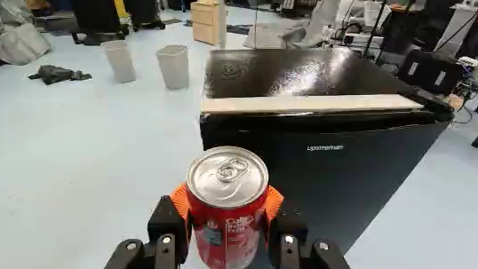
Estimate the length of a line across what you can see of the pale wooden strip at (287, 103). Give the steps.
Physical span ≈ 42.7 cm
Edges: (202, 105), (416, 102)
Span in pixels = √((416 − 202)² + (105 − 102)²) = 214 px
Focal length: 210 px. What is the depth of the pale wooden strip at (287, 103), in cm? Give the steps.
Distance = focal length × physical span / span in pixels = 210 × 42.7 / 214 = 41.9 cm
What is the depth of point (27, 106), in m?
2.049
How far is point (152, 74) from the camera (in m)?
2.648
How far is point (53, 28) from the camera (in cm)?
452.7
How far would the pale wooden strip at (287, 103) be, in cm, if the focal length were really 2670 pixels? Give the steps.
Distance = focal length × physical span / span in pixels = 2670 × 42.7 / 214 = 532.8 cm
